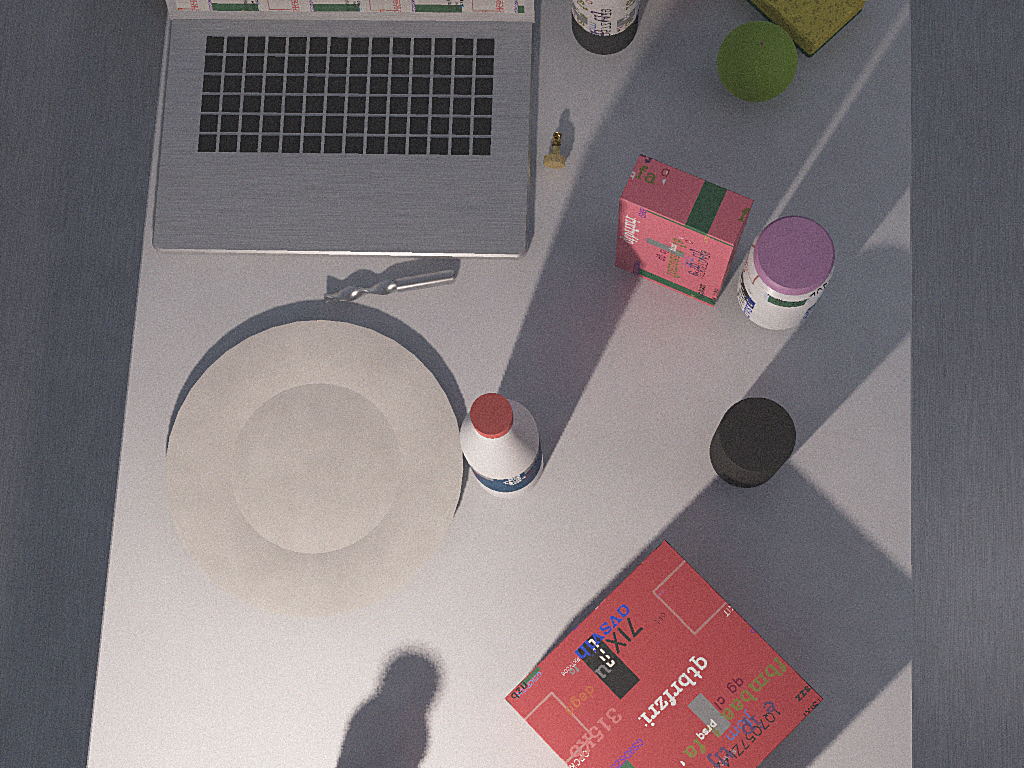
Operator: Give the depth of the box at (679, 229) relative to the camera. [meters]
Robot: 1.1 m
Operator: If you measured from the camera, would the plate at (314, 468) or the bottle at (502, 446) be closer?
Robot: The bottle
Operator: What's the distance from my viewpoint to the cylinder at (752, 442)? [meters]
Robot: 1.2 m
